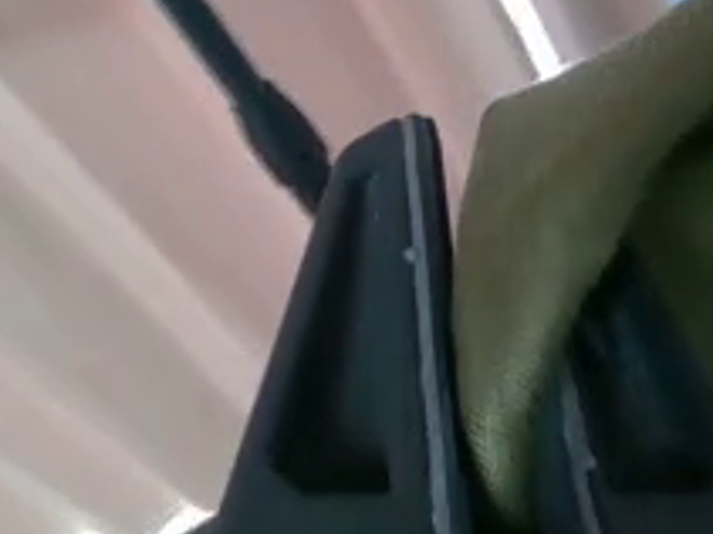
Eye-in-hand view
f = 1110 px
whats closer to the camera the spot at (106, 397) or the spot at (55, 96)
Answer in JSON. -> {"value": "spot at (55, 96)"}
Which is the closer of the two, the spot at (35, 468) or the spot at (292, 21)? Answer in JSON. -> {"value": "spot at (292, 21)"}
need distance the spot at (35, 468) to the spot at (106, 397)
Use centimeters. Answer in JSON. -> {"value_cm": 18.5}
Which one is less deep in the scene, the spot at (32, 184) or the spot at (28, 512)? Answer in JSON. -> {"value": "spot at (32, 184)"}
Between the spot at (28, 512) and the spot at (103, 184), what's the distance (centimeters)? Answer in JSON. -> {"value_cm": 60.8}
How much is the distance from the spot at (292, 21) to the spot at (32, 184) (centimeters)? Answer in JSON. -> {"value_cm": 27.4}
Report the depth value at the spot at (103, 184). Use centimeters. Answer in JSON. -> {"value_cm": 90.9}
